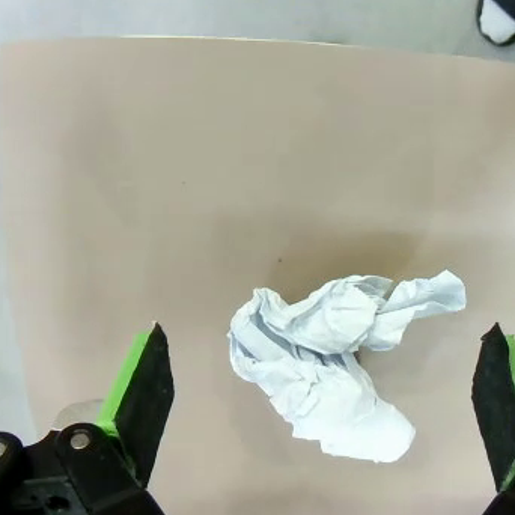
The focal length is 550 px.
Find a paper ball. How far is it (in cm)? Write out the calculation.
Pixel: (327, 366)
Endpoints: (345, 277), (353, 458)
Apparent size = √((353 - 345)² + (458 - 277)²) = 181 px
Real size ≈ 5.4 cm
Distance = focal length × real size / apparent size = 550 × 5.4 / 181 = 16.4 cm
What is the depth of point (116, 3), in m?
0.974
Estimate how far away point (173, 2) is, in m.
0.968
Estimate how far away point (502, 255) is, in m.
0.175
